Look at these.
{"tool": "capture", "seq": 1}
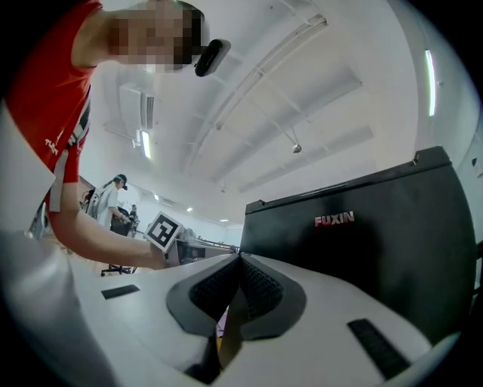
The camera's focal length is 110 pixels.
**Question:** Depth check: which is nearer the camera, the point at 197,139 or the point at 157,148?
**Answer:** point at 197,139

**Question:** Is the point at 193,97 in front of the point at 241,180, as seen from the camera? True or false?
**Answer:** true

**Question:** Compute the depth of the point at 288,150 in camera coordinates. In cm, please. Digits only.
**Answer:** 314

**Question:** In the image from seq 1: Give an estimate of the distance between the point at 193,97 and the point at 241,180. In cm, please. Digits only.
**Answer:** 371

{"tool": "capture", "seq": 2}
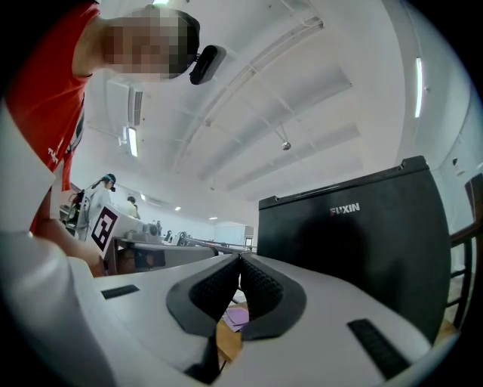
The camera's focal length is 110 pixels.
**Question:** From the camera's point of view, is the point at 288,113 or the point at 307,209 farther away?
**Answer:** point at 288,113

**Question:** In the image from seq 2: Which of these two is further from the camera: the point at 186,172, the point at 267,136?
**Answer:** point at 186,172

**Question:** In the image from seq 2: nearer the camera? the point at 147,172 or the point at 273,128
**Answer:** point at 273,128

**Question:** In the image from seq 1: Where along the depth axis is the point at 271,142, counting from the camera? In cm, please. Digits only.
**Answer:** 272

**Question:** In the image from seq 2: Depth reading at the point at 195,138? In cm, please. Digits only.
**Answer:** 268

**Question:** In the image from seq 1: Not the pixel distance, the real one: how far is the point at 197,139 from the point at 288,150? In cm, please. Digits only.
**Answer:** 267

